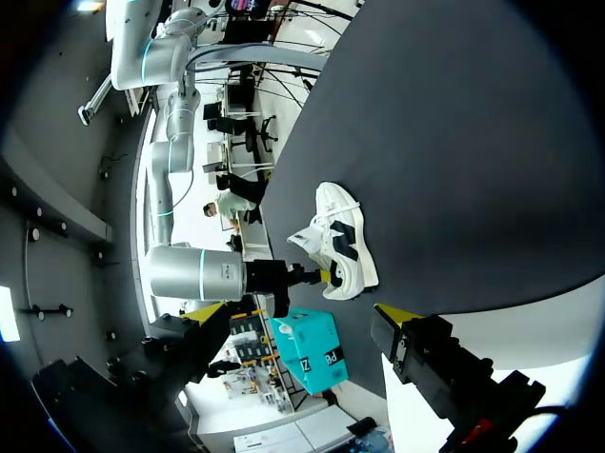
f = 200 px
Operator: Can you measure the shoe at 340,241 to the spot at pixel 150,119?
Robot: Approximately 495.5 cm.
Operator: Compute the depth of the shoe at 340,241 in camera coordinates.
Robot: Approximately 42.6 cm.
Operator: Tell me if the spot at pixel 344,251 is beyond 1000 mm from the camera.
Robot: No.
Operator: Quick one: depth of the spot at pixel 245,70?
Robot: Approximately 332.7 cm.
